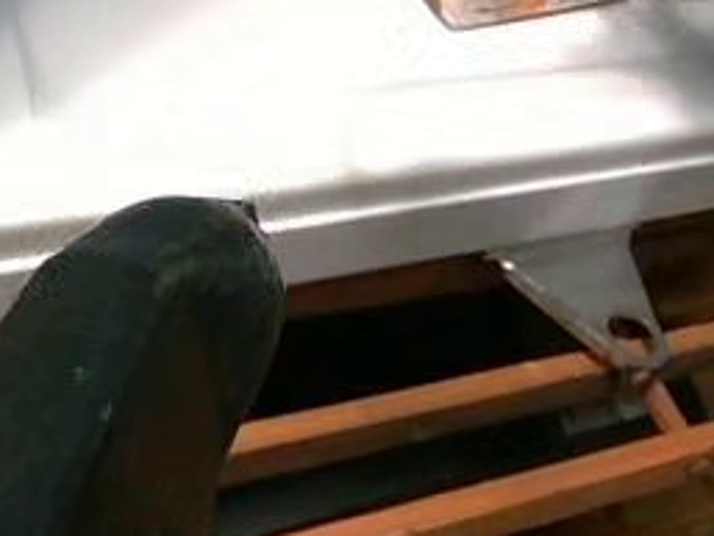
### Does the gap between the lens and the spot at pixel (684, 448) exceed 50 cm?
No

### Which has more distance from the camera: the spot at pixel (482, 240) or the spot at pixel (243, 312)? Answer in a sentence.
Of the pair the spot at pixel (243, 312) and the spot at pixel (482, 240), the one farther out is the spot at pixel (482, 240).

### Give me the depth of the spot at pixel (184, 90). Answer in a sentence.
The distance from the camera to the spot at pixel (184, 90) is 26.0 cm.

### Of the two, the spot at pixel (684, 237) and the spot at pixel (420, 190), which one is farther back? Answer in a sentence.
Of the spot at pixel (684, 237) and the spot at pixel (420, 190), the one sitting further away is the spot at pixel (684, 237).

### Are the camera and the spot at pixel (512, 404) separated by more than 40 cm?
No

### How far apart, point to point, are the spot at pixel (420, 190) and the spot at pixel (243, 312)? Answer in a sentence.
From the spot at pixel (420, 190) to the spot at pixel (243, 312) it is 16.7 cm.

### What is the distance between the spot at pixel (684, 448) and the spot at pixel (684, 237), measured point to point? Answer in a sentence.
The spot at pixel (684, 448) and the spot at pixel (684, 237) are 6.3 cm apart.

